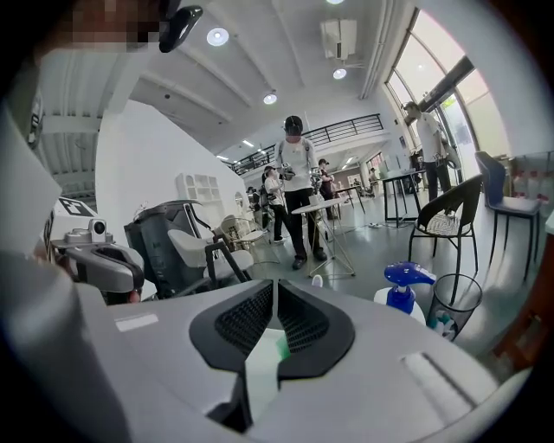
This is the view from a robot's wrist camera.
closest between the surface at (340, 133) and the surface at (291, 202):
The surface at (291, 202).
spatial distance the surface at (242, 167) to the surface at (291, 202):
6.36 m.
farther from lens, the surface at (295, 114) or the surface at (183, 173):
The surface at (295, 114).
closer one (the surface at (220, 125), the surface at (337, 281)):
The surface at (337, 281).
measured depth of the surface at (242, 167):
6.95 m.
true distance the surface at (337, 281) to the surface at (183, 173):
3.07 m.
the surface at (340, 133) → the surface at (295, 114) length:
2.29 m.
